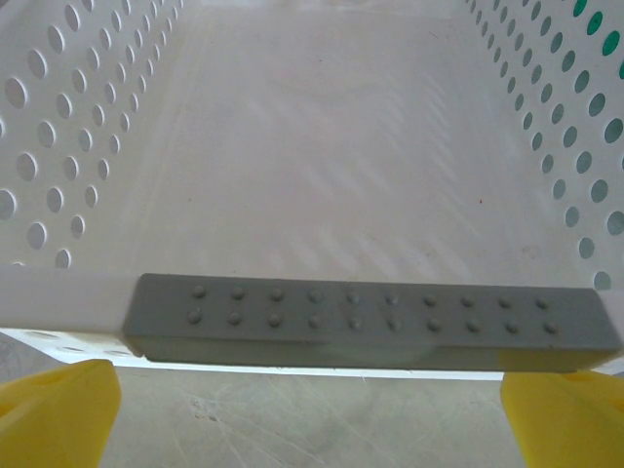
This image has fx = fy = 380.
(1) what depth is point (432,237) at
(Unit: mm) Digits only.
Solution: 167
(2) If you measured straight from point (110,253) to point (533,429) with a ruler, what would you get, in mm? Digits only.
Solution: 153
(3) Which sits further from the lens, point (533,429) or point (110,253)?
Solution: point (110,253)
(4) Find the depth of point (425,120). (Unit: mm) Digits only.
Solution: 211
